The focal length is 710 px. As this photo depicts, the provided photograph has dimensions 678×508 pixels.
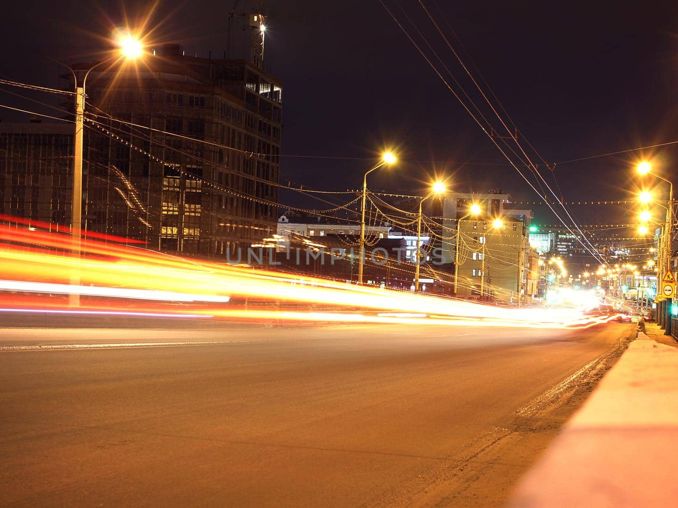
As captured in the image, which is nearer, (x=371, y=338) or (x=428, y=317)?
(x=371, y=338)

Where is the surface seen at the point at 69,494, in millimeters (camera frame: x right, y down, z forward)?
(-1936, 1734, 5081)

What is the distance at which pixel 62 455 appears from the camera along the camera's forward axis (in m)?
6.06

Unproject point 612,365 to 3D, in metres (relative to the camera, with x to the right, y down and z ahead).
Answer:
(6.41, 2.62, 16.60)

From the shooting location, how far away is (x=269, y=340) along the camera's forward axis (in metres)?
19.2

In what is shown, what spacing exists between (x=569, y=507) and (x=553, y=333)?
1204 inches

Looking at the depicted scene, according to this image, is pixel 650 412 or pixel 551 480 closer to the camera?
pixel 551 480

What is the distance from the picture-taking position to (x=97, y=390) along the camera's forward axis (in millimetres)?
9323

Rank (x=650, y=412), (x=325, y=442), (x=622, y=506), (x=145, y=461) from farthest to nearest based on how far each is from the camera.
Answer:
(x=650, y=412) > (x=325, y=442) > (x=145, y=461) > (x=622, y=506)

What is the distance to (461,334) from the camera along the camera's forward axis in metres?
27.3

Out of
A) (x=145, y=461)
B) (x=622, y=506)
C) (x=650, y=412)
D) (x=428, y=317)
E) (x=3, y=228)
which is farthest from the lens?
(x=428, y=317)

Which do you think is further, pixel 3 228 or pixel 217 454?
pixel 3 228

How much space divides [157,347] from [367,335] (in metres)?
9.20

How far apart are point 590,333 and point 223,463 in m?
36.3

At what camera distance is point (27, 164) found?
261ft

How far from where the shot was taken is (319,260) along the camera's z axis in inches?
2859

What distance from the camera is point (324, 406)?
9.16 meters

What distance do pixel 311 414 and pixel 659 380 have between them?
608 cm

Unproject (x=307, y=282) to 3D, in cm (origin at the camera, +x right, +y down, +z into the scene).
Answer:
(-183, 164, 4118)

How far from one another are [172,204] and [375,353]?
62.3 meters

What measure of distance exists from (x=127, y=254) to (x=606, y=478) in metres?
38.3

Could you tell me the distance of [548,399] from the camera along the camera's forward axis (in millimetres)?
11107

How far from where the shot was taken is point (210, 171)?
7616 cm
